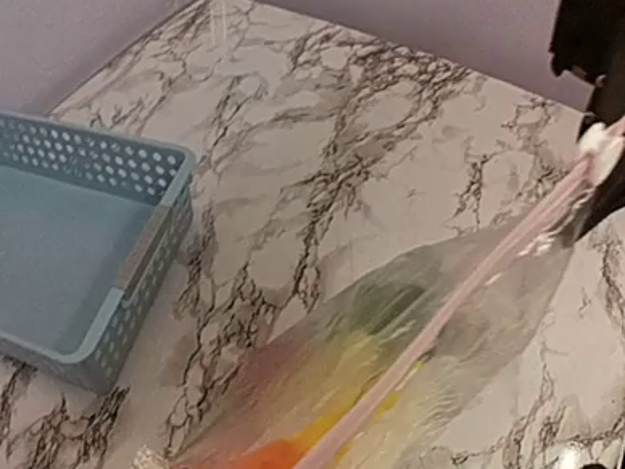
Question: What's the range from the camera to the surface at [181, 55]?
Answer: 68.4 cm

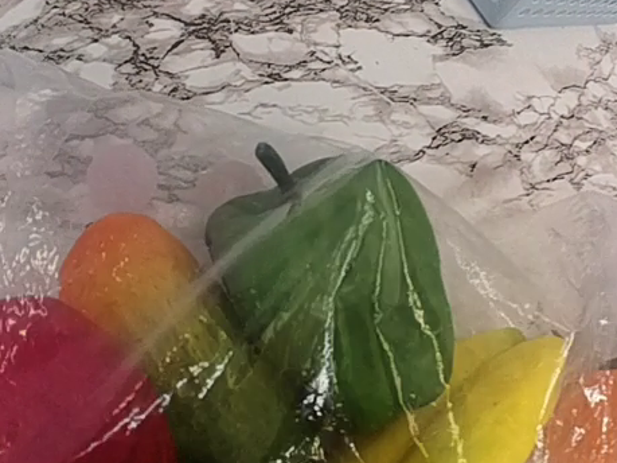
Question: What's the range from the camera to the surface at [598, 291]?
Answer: 22.3 cm

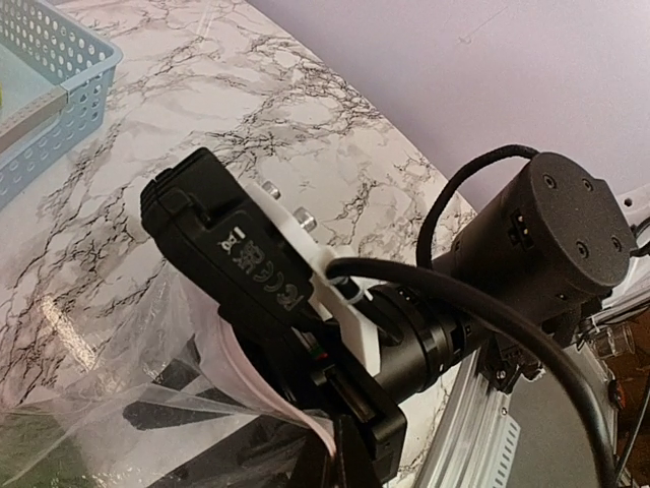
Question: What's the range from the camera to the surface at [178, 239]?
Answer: 7.0 cm

